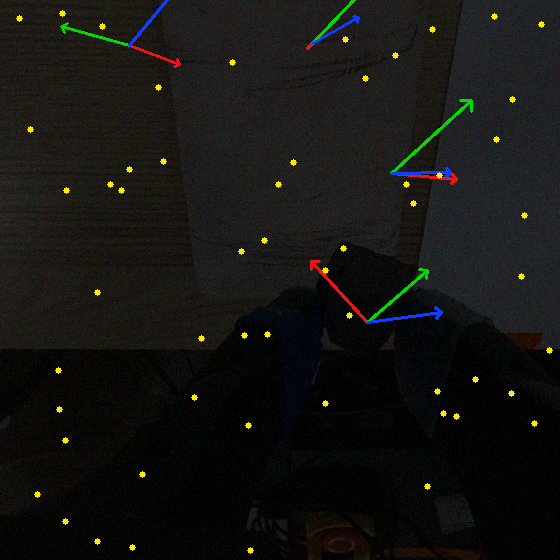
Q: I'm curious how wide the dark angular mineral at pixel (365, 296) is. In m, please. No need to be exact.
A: 0.02 m.
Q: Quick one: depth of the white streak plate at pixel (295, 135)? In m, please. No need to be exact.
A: 0.12 m.
